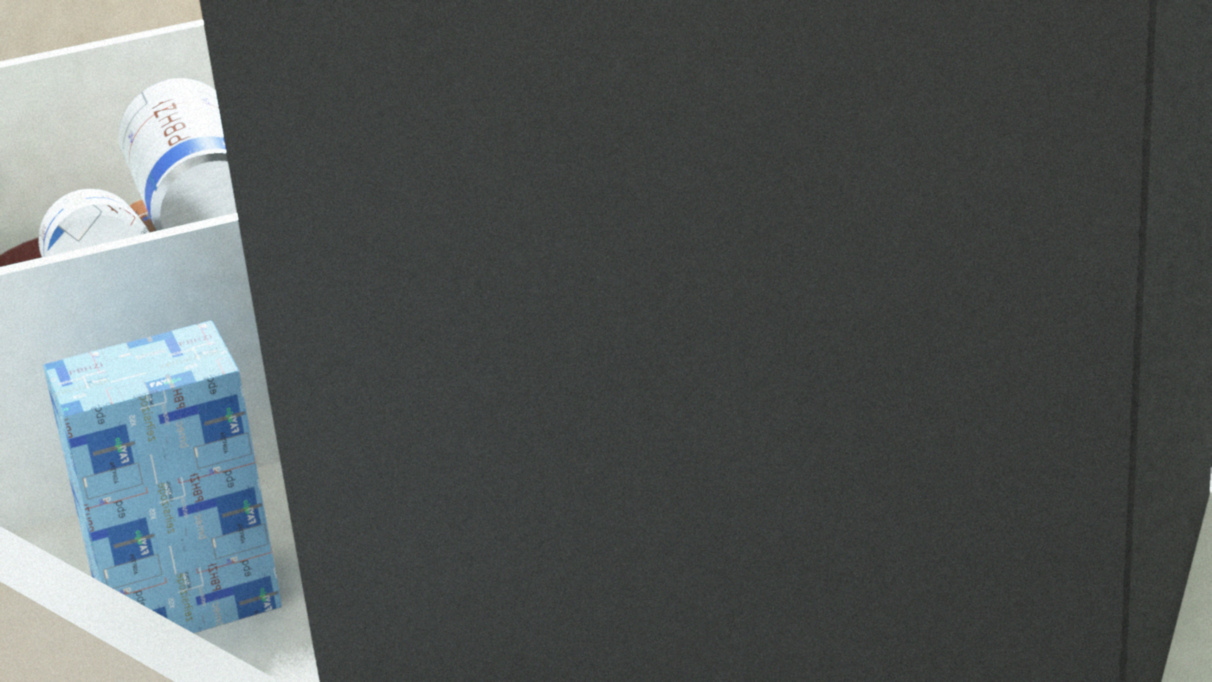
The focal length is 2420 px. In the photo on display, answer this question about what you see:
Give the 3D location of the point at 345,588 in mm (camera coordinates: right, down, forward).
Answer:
(-133, 126, 1233)

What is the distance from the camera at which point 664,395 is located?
3.604 ft

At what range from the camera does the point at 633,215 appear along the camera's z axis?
3.458ft

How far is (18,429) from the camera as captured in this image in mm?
1417

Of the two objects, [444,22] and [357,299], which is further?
[357,299]

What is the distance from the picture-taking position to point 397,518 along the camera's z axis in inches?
47.07

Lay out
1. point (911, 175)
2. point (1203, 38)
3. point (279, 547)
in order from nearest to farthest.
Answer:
point (911, 175) < point (1203, 38) < point (279, 547)

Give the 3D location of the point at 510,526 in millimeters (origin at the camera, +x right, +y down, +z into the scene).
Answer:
(-46, 90, 1172)

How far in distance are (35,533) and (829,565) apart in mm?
551

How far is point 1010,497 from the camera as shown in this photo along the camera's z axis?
106.2cm

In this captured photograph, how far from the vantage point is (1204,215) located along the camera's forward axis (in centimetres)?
118.0

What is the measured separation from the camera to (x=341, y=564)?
1.225 meters

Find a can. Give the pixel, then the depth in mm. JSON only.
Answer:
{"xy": [177, 153], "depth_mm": 1466}

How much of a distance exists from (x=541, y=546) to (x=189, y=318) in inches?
13.67

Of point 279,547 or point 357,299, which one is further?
point 279,547

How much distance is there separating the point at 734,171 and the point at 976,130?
10.8 cm

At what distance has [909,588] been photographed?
1.107 metres

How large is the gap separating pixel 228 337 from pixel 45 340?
0.353 ft
